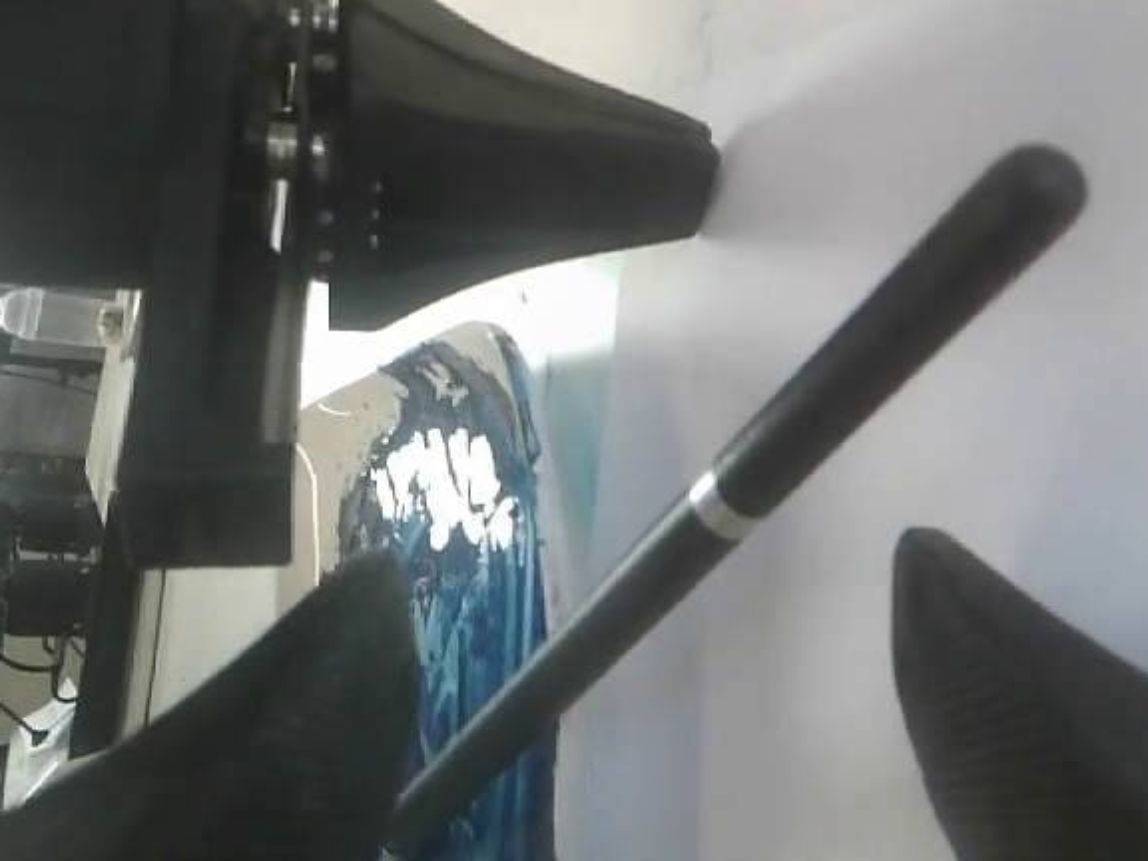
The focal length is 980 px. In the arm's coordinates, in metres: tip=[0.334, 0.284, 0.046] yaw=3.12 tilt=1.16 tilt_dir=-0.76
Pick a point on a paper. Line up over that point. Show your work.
Paper: pixel (1051, 413)
Spot straight below the gripper: (904, 636)
Error right in the image: about 0.027 m
Error up in the image: about 0.028 m
Image right, in the arm's axes = (cos(yaw), sin(yaw)) = (cos(3.12), sin(3.12)) = (-1.000, 0.022)
Image up, in the arm's axes = (-sin(yaw), cos(yaw)) = (-0.022, -1.000)
Move = error right * image right + error up * image up = 0.027 * (-1.000, 0.022) + 0.028 * (-0.022, -1.000) = (-0.028, -0.027) m
Target = tip + move = (0.334, 0.284) + (-0.028, -0.027) = (0.306, 0.257) m
Distance to move = sqrt((-0.028)^2 + (-0.027)^2) = 0.039 m
Lined up already (within 0.02 m)? 0.039 >= 0.02, so no
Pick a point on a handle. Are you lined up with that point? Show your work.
Handle: pixel (830, 383)
Spot straight below the gripper: (904, 636)
Error right in the image: about 0.028 m (measured in the arm's xy plane; from this camera angle, the point appears left of the landing spot)
Error up in the image: about 0.026 m
Image right, in the arm's axes = (cos(yaw), sin(yaw)) = (cos(3.12), sin(3.12)) = (-1.000, 0.022)
Image up, in the arm's axes = (-sin(yaw), cos(yaw)) = (-0.022, -1.000)
Move = error right * image right + error up * image up = 0.028 * (-1.000, 0.022) + 0.026 * (-0.022, -1.000) = (-0.029, -0.025) m
Target = tip + move = (0.334, 0.284) + (-0.029, -0.025) = (0.305, 0.259) m
Distance to move = sqrt((-0.029)^2 + (-0.025)^2) = 0.038 m
Lined up (within 0.02 m)? 0.038 >= 0.02, so no
